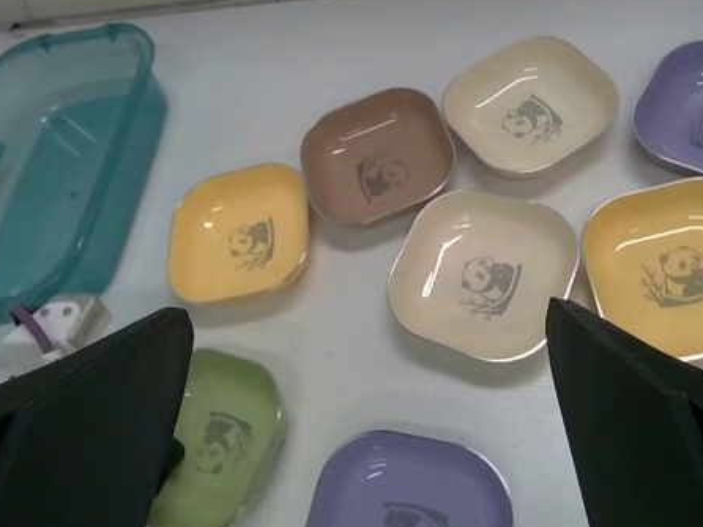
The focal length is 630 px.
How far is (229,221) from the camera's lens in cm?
64.3

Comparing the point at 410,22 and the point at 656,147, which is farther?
the point at 410,22

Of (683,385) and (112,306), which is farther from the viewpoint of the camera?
(112,306)

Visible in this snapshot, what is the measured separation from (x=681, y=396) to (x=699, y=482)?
0.012m

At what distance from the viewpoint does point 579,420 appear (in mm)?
124

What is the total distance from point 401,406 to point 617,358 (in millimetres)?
417

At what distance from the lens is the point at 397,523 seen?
46.5 centimetres

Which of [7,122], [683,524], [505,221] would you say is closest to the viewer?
[683,524]

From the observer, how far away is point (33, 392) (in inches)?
3.77

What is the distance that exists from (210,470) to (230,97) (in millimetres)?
421

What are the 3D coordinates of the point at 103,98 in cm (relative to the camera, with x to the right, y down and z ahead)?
(-31.5, -21.0, 80.0)

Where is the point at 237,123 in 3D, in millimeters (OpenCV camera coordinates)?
(-129, -159, 711)

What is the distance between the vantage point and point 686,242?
0.488 m

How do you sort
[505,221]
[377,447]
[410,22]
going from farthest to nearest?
1. [410,22]
2. [505,221]
3. [377,447]

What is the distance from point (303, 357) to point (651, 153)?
1.142 ft

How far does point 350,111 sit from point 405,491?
0.363 metres

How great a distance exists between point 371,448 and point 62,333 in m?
0.236

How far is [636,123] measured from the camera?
52.0 cm

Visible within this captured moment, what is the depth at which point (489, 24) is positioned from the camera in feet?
2.177

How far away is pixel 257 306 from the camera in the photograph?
592 mm

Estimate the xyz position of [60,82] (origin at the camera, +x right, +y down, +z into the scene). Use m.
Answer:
(-0.367, -0.229, 0.797)

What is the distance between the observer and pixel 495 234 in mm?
549

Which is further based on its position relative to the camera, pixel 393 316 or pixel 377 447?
pixel 393 316
